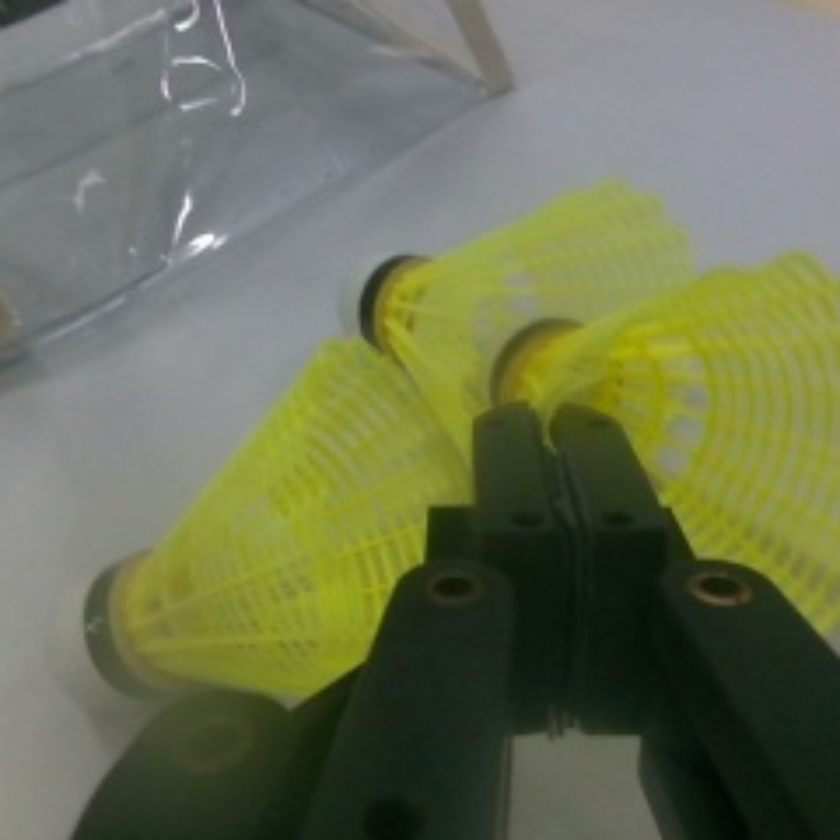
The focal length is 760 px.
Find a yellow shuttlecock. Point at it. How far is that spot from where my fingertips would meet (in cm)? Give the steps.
Where the fingertips would meet: pixel (531, 477), depth ≈ 11.2 cm
Yellow shuttlecock: pixel (243, 607), depth ≈ 10.7 cm
Forward = object depth - fingertip depth = 10.7 - 11.2 = -0.5 cm
Right of the fingertips ≈ -4.1 cm
Down from the fingertips ≈ 1.8 cm
Distance = sqrt(forward^2 + right^2 + down^2) = sqrt((-0.5)^2 + (-4.1)^2 + 1.8^2) = 4.5 cm
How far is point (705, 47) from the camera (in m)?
0.258
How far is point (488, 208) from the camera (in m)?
0.226
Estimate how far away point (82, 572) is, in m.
0.170
